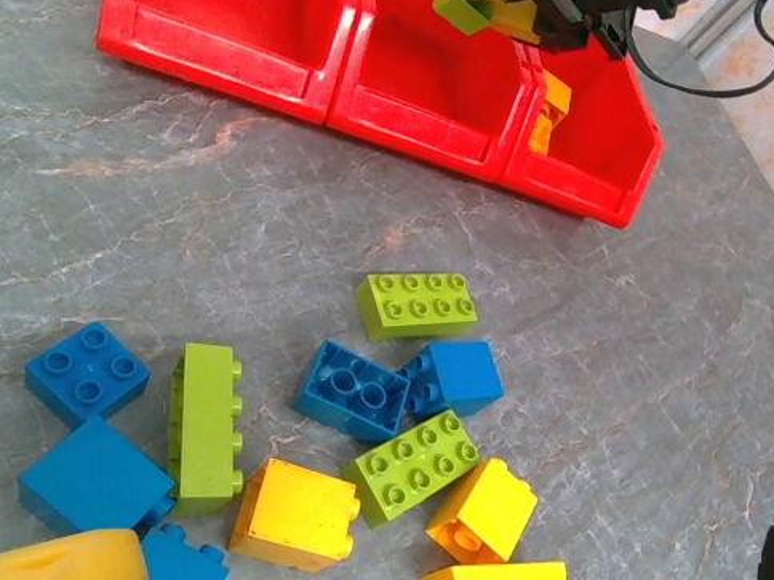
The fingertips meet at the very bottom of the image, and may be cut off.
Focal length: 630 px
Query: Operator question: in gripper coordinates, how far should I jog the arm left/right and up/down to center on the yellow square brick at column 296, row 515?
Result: left 0.059 m and down 0.102 m
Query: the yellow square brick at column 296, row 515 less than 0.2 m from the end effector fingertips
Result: yes
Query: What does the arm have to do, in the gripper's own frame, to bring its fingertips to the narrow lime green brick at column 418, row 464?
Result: left 0.014 m, down 0.117 m and forward 0.171 m
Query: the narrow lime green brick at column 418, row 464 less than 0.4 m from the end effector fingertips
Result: yes
